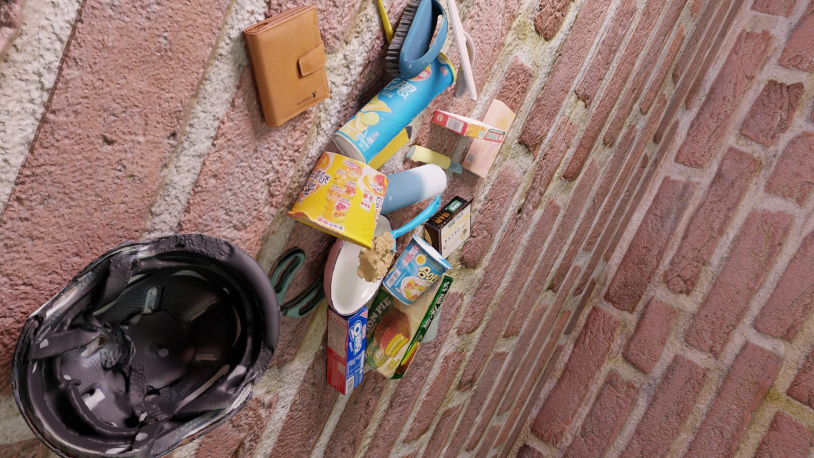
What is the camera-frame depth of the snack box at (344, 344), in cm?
113.5
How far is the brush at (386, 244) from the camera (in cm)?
105.6
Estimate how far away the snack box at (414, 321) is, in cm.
119.5
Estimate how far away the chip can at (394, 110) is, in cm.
90.4
